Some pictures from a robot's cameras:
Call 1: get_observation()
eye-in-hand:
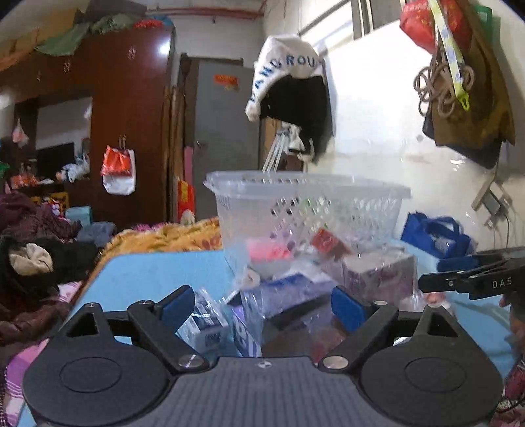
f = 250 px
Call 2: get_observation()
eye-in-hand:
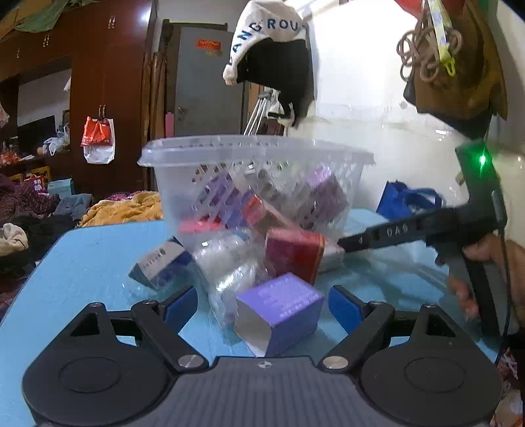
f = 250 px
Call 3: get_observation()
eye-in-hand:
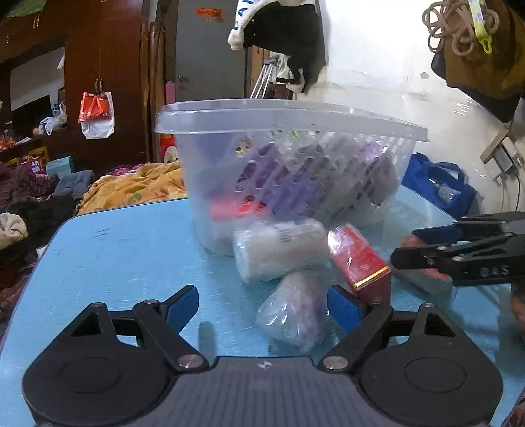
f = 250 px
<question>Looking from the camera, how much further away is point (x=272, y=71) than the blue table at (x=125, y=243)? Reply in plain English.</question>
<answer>Behind the blue table at (x=125, y=243), at a greater camera distance, sits point (x=272, y=71), by 1.24 m.</answer>
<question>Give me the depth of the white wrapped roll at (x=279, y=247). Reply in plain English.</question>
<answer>The depth at the white wrapped roll at (x=279, y=247) is 0.17 m.</answer>
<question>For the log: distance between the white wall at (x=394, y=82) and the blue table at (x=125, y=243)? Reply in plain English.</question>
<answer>The segment joining the white wall at (x=394, y=82) and the blue table at (x=125, y=243) has a length of 0.99 m.</answer>
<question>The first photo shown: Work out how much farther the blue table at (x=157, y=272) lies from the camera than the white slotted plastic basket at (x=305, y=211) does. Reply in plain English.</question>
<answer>The offset in depth of the blue table at (x=157, y=272) relative to the white slotted plastic basket at (x=305, y=211) is 0.05 m.</answer>
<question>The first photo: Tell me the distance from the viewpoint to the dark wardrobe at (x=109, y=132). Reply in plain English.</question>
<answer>By my estimate, the dark wardrobe at (x=109, y=132) is 1.87 m from the camera.</answer>
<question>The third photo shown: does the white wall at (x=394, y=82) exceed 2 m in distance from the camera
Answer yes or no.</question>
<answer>no</answer>
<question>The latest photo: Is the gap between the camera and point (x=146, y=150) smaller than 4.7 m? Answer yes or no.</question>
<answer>yes</answer>
